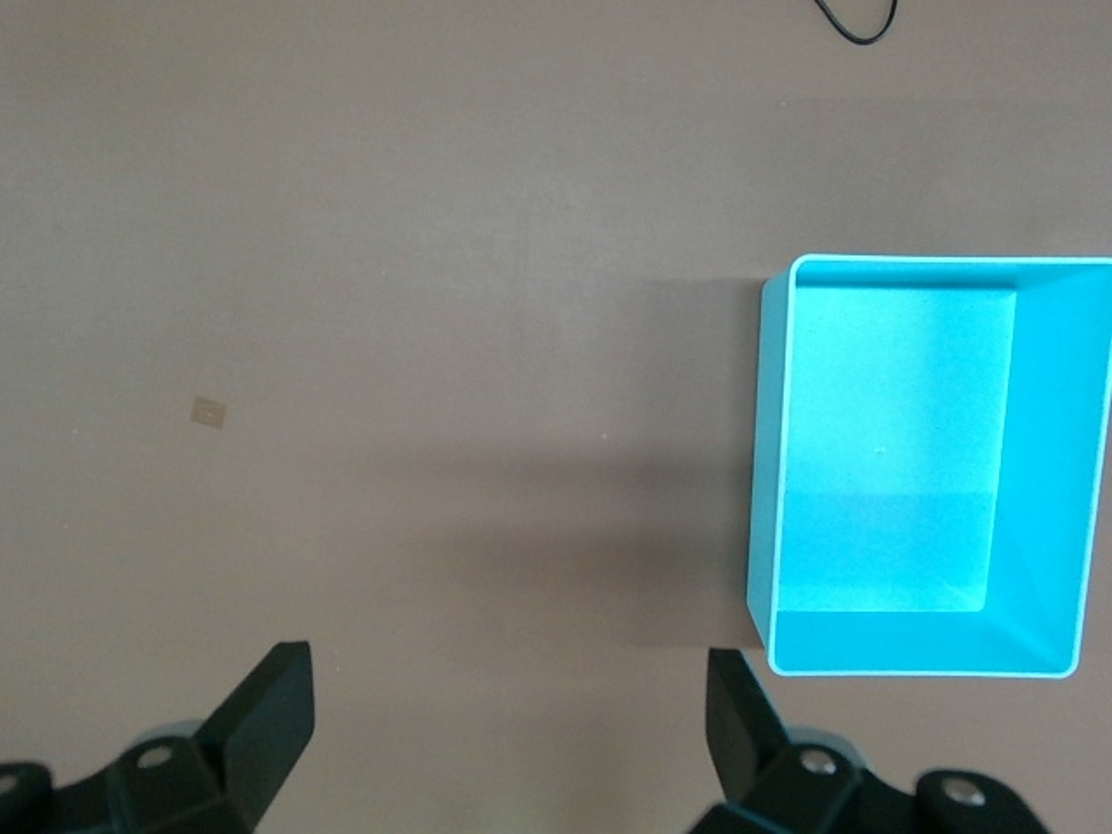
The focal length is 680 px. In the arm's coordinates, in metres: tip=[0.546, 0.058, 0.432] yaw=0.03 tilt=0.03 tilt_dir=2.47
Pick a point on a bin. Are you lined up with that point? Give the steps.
Bin: pixel (774, 523)
Going straight down, the gripper lands at: (553, 437)
Offset right in the picture: about 0.170 m
Offset up in the picture: about -0.057 m
Picture right, in the arm's axes = (cos(yaw), sin(yaw)) = (cos(0.03), sin(0.03)) = (1.000, 0.030)
Picture up, in the arm's axes = (-sin(yaw), cos(yaw)) = (-0.030, 1.000)
Move = offset right * picture right + offset up * picture up = 0.170 * (1.000, 0.030) + (-0.057) * (-0.030, 1.000) = (0.172, -0.052) m
Goal = tip + move = (0.546, 0.058) + (0.172, -0.052) = (0.718, 0.006) m
Distance to move = sqrt(0.172^2 + (-0.052)^2) = 0.180 m
Lined up (within 0.02 m)? 0.180 >= 0.02, so no
